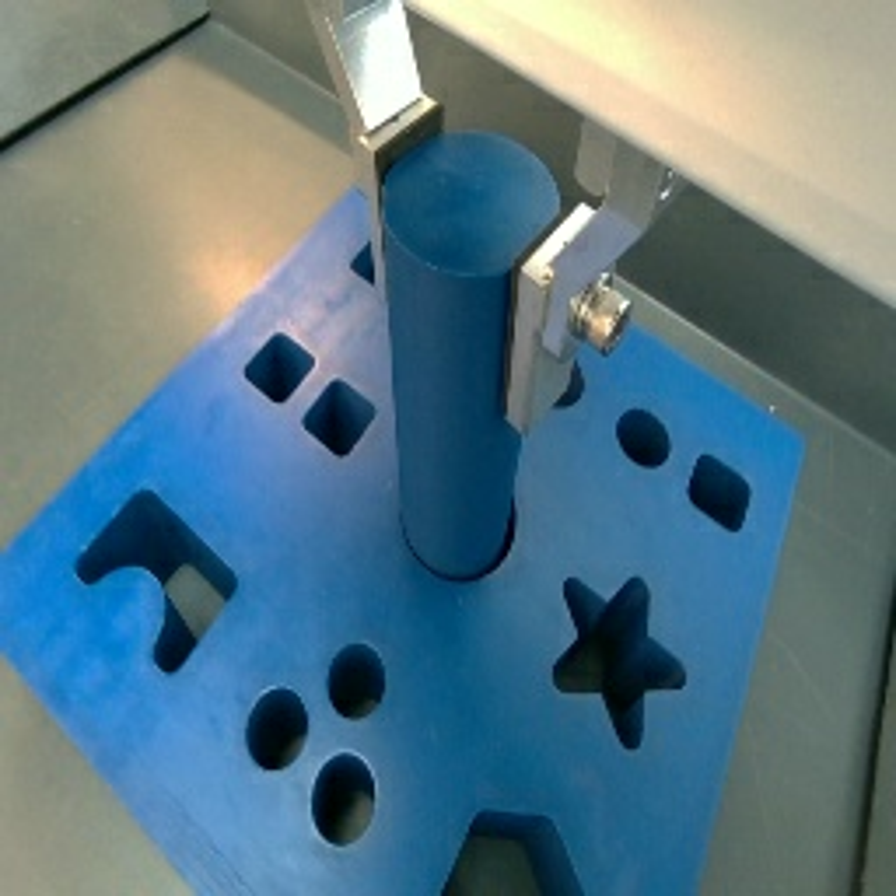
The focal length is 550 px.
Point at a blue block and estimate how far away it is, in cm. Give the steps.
Position in the image: (575, 701)
Edge pixels: (95, 457), (725, 753)
Size in pixels = √((725 - 95)² + (753 - 457)²) = 696 px
Actual size ≈ 23.2 cm
Distance from the camera = focal length × actual size / size in pixels = 550 × 23.2 / 696 = 18.3 cm
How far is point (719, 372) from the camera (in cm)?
30.7
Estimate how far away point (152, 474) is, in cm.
20.0
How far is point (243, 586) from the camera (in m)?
0.185
